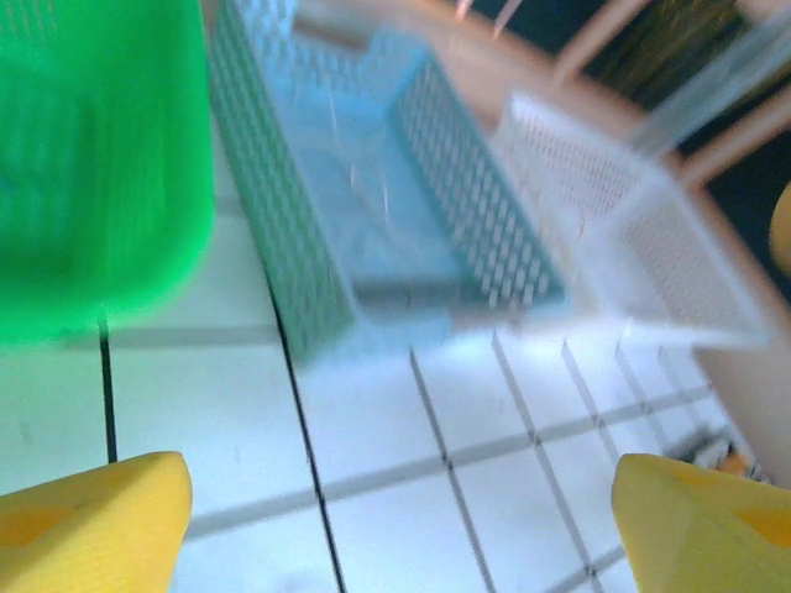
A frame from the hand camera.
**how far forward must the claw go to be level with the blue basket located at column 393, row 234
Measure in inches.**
approx. 13.1 in

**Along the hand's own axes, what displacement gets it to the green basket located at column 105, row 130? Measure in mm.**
left by 181 mm, up by 33 mm, forward by 246 mm

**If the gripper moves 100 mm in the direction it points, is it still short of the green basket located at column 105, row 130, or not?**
yep

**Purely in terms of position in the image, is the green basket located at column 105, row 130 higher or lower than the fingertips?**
higher

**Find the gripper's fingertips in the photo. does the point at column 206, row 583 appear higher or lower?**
lower

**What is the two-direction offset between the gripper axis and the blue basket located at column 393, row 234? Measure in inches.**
left by 0.1 in, down by 2.5 in

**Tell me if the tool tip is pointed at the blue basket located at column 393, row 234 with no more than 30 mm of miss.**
nope

